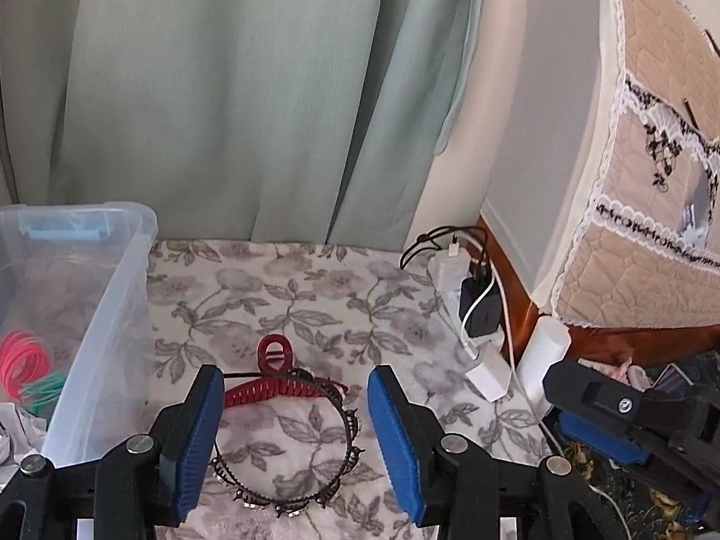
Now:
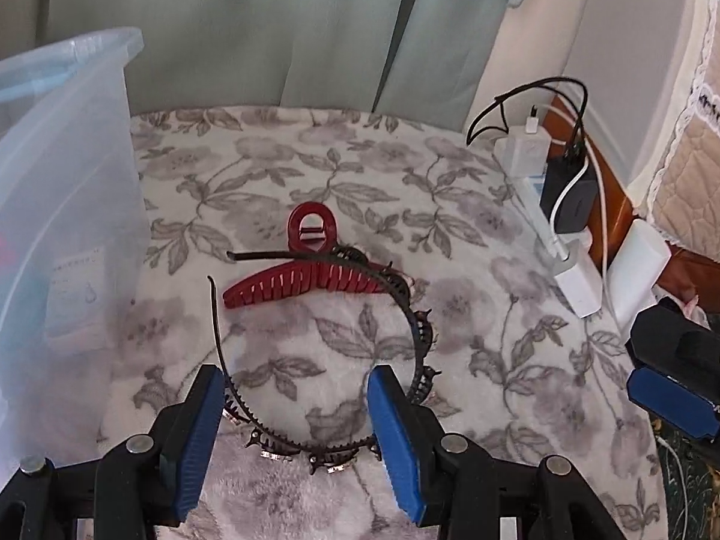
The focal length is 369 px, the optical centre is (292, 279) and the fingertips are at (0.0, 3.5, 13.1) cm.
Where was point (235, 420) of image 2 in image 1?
[225, 483]
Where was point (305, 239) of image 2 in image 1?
[270, 359]
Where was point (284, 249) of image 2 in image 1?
[254, 369]
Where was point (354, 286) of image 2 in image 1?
[305, 393]
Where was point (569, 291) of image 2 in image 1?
[479, 383]
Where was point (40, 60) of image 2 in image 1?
[72, 213]
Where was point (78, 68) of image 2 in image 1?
[107, 230]
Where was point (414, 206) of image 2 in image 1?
[354, 327]
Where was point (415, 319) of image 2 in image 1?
[346, 415]
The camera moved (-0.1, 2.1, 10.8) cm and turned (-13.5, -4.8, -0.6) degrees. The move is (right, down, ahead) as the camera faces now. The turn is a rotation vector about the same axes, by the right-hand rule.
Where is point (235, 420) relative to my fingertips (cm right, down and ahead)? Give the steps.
In image 1: (225, 483)
Lens distortion: too large to triangulate
Estimated depth ~ 19.6 cm
Right of the camera ~ -3.2 cm
Down from the camera ~ 7.9 cm
Offset = (right, down, depth) - fingertips = (-3.2, 7.9, 19.6) - (0.0, 3.5, 13.1) = (-3.2, 4.4, 6.5) cm
Between the fingers? no
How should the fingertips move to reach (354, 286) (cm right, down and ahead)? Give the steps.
In image 1: (305, 393)
Lens distortion: small
With the camera's turn undone = (305, 393) rotated by (13.5, 4.8, 0.6) degrees = (334, 303)
Shift in x = 334 - 354 = -20 px
Pixels from centre = 334 - 292 = 42 px
Depth = (focal length * move right - pixels from centre * move ahead) / shift = (369 * (-0.1) - 42 * 10.8) / (-20) = (-36.9 - 453.6) / (-20) = -490.5 / (-20) = 24.5 cm
Right of the camera = (x - centre x) * depth / focal length = (354 - 292) * 24.5 / 369 = 4.1 cm
Down from the camera = (y - centre y) * depth / focal length = (286 - 279) * 24.5 / 369 = 0.5 cm
Offset = (right, down, depth) - fingertips = (4.1, 0.5, 24.5) - (0.0, 3.5, 13.1) = (4.1, -3.0, 11.4) cm
Between the fingers? no
